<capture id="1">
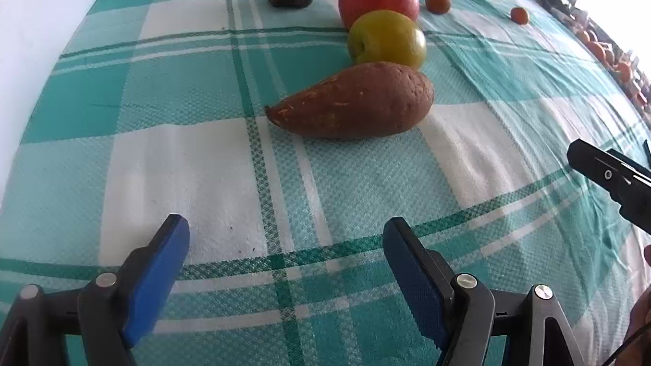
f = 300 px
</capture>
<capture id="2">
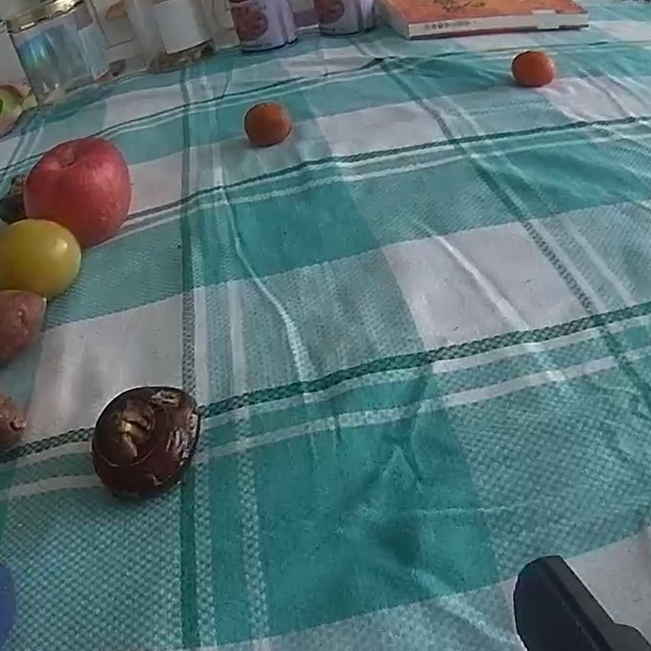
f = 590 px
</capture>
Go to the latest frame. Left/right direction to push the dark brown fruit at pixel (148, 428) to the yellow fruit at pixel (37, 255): left.
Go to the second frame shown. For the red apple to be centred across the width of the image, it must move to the right.
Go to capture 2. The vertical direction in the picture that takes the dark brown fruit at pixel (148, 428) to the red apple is up.
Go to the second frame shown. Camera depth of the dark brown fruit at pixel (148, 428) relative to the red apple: closer.
